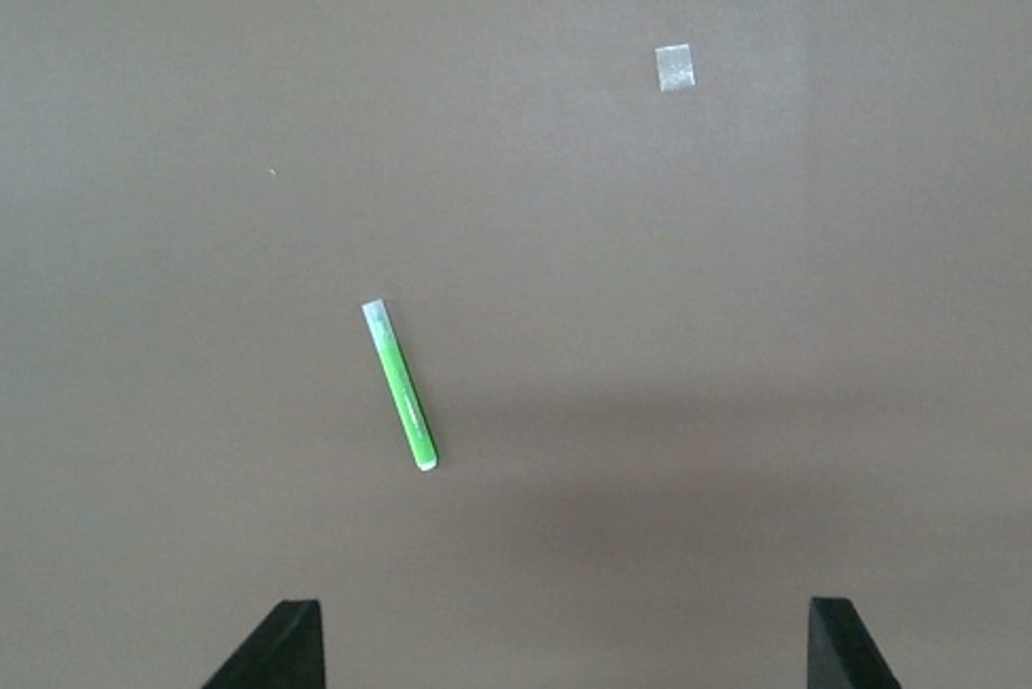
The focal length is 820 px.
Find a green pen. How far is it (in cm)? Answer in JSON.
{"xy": [399, 386], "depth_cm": 59.7}
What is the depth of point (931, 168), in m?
0.568
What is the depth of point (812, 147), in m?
0.570
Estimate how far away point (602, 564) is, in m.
0.624
